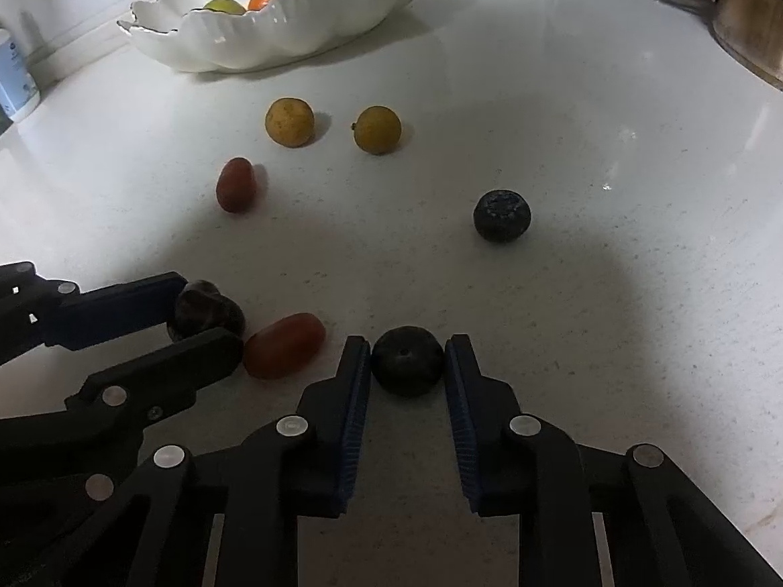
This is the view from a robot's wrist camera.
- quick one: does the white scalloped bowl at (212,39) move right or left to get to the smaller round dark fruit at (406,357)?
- right
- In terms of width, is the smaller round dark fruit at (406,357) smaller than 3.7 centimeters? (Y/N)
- Y
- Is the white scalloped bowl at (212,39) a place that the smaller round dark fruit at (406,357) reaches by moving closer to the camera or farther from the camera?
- farther
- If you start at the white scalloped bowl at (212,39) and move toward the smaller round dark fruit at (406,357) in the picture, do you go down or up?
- down
